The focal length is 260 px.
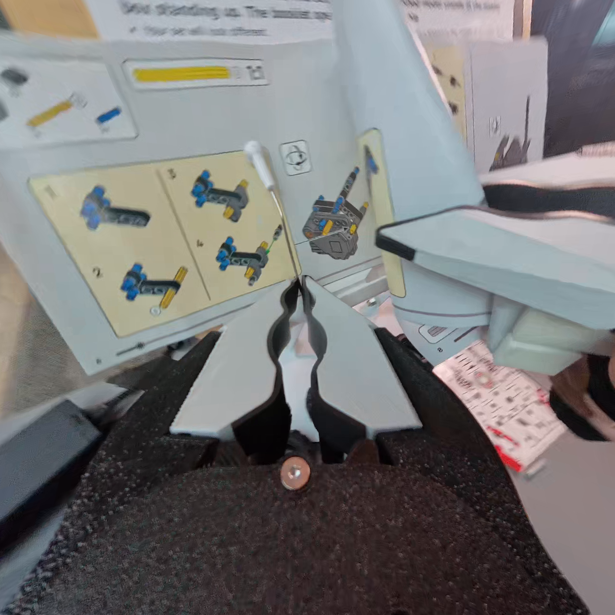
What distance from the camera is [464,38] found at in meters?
0.185

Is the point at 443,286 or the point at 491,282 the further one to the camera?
the point at 443,286

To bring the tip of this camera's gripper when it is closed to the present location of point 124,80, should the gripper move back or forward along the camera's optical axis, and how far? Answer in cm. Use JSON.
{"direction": "back", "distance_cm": 5.0}

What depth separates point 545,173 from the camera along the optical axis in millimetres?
85

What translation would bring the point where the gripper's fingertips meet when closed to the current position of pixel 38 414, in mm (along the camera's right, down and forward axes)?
(-279, 125, 115)

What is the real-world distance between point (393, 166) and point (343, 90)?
9.8 centimetres

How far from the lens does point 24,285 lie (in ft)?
4.560

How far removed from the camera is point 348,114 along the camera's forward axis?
14.8 centimetres

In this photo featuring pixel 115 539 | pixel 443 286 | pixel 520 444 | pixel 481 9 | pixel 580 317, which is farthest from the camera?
pixel 520 444

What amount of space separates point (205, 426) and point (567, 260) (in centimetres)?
9.6

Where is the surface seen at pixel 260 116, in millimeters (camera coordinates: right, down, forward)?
(-23, -93, 126)

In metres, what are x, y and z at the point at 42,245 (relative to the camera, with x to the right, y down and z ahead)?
(-0.106, -0.025, 0.103)

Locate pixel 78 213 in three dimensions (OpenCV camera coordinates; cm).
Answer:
(-9.4, -3.9, 10.6)

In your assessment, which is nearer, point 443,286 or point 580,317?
point 580,317

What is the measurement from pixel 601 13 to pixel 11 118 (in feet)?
4.325

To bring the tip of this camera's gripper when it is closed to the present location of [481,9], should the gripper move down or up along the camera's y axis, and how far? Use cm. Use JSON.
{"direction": "up", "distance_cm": 20.1}

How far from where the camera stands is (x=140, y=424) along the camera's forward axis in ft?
0.211

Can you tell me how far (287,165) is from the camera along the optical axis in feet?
0.444

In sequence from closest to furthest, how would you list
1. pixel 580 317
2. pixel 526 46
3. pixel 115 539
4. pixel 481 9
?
pixel 115 539
pixel 580 317
pixel 481 9
pixel 526 46

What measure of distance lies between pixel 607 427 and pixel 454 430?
0.101 m

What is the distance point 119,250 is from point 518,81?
0.324 meters

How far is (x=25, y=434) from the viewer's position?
0.764 ft

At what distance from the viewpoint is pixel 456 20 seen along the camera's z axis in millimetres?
178

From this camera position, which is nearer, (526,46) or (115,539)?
(115,539)

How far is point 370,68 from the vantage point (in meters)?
0.074

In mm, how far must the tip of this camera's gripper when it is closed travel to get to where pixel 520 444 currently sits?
278

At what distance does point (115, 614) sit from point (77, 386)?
4.489 ft
